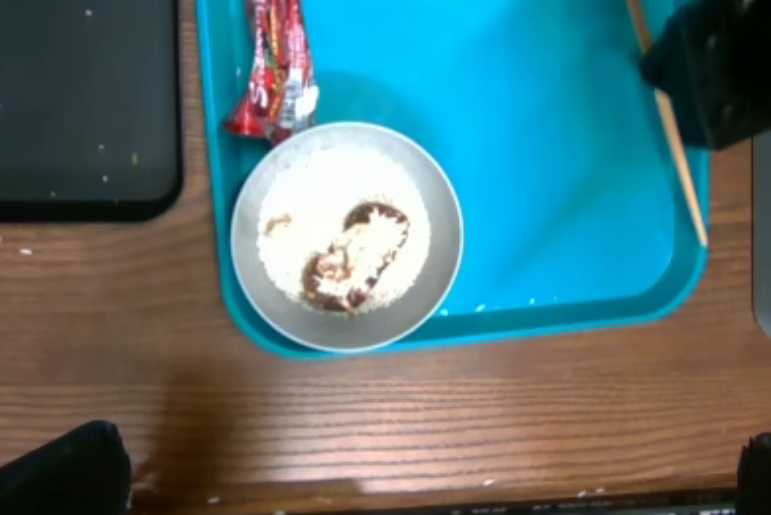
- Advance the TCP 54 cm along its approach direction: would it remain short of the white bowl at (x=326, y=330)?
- Nope
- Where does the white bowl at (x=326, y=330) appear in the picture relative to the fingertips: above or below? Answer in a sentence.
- In the picture, the white bowl at (x=326, y=330) is above the fingertips.
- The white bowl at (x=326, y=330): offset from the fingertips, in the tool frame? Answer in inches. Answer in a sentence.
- In the gripper's frame, the offset from the fingertips to the white bowl at (x=326, y=330) is 2.3 in left, 5.0 in down and 8.5 in forward.
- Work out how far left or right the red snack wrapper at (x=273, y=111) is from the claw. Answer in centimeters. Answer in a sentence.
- The sideways correction needed to align the end effector with the red snack wrapper at (x=273, y=111) is 8.3 cm left.
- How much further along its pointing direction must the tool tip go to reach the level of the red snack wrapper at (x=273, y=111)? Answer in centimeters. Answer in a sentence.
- The axial distance from the jaws to the red snack wrapper at (x=273, y=111) is 25.2 cm.
